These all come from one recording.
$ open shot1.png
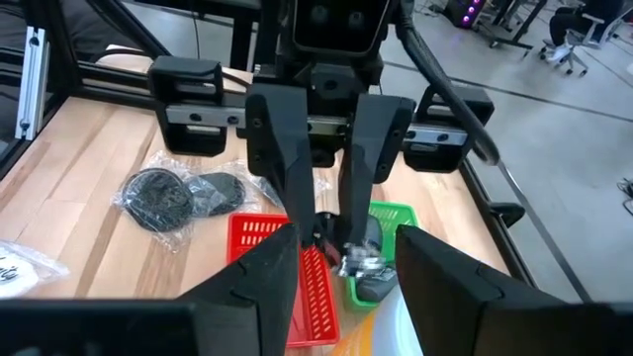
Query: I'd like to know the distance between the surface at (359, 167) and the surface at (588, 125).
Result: 176.6in
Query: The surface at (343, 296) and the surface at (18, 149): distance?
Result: 18.5in
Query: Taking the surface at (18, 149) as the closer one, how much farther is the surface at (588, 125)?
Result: 120.0in
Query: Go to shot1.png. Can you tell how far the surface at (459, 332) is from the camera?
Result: 2.6in
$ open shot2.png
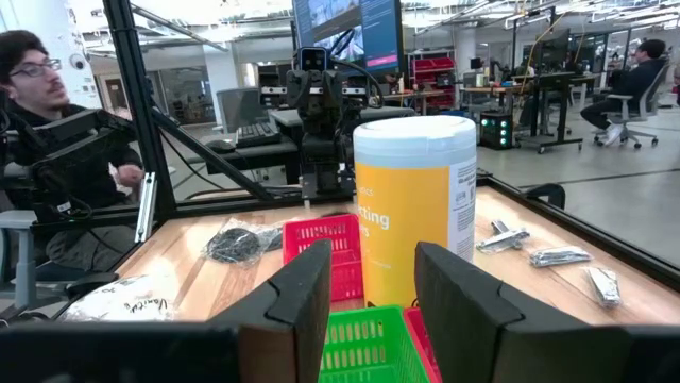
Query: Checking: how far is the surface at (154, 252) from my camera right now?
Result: 22.8in
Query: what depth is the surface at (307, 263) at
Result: 3.4in
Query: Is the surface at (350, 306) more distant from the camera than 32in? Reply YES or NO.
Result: NO
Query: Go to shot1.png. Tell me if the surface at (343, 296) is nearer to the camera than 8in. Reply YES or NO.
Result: NO
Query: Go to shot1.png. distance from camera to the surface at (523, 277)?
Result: 19.4in
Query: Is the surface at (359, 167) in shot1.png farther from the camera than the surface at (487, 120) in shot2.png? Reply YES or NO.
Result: NO
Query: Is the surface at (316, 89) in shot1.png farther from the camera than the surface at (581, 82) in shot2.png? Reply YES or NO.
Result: NO
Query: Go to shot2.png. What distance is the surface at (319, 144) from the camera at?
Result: 27.6in
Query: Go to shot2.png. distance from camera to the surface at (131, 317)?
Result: 13.9in
